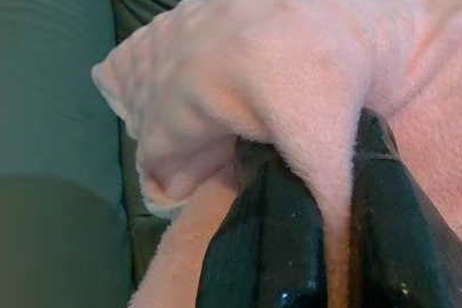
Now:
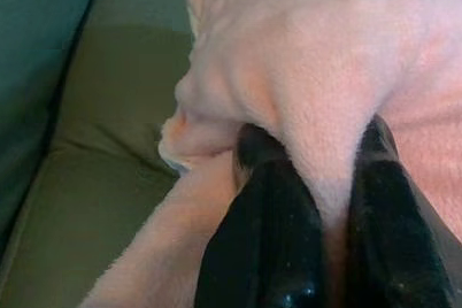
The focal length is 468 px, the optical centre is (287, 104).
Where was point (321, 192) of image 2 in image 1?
moved
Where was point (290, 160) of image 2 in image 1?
on the gripper
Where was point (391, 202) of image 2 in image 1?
on the gripper
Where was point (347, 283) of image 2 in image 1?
on the gripper
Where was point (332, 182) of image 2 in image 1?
moved
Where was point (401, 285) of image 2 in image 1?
on the gripper
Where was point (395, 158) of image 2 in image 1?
on the gripper
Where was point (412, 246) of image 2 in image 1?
on the gripper
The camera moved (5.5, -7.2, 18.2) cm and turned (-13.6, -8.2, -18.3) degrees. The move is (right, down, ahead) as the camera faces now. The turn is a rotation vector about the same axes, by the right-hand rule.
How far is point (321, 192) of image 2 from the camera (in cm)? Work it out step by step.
Match in image 1: it moved, so can't triangulate
Estimated depth ≈ 7.0 cm
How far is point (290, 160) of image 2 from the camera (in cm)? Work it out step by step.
Match in image 1: it moves with the camera, so can't triangulate
Estimated depth ≈ 7.5 cm
